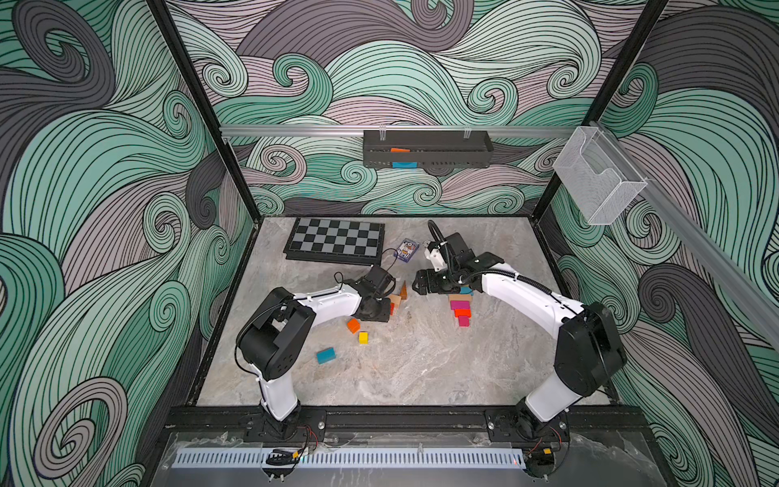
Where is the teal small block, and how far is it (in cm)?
(328, 354), 86.8 cm
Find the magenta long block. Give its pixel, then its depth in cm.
(454, 304), 96.3 cm
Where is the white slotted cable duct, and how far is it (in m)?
(483, 458), 0.713 m
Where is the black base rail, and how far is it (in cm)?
(246, 419), 76.2 cm
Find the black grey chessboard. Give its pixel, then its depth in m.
(312, 239), 1.102 m
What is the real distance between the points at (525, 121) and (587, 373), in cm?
80.1
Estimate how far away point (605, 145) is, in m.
0.860
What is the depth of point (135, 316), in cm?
66.7
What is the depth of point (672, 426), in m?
0.694
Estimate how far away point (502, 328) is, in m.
0.923
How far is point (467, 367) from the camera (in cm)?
85.0
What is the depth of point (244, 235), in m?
1.198
